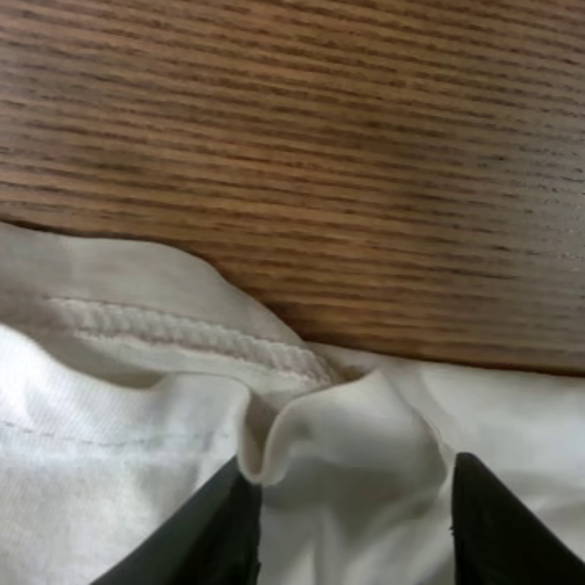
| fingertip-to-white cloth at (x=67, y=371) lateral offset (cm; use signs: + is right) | -4.9 |
